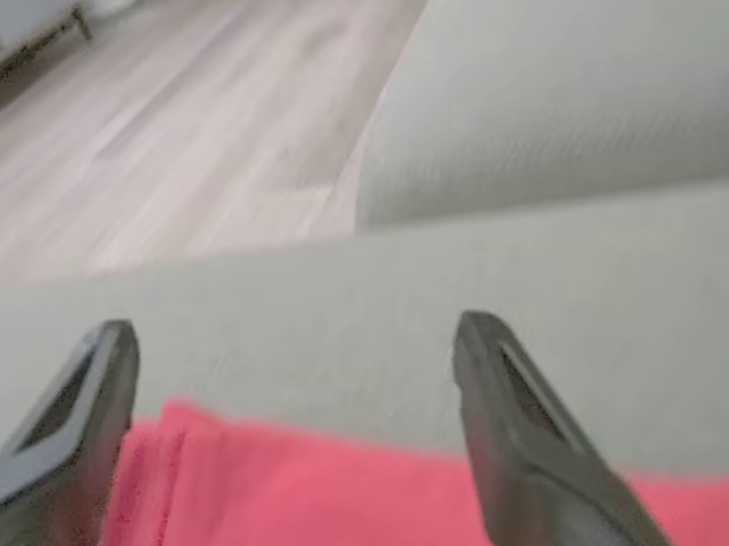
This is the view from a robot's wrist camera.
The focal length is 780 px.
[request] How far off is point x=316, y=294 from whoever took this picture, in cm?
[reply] 34.1 centimetres
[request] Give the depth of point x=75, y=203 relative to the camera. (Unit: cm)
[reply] 162.1 centimetres
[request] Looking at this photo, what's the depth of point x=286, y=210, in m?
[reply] 1.272 metres
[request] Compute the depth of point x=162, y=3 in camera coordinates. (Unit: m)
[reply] 3.106 metres
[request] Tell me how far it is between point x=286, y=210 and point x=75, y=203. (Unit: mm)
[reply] 602 millimetres
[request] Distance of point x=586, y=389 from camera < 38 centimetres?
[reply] Yes
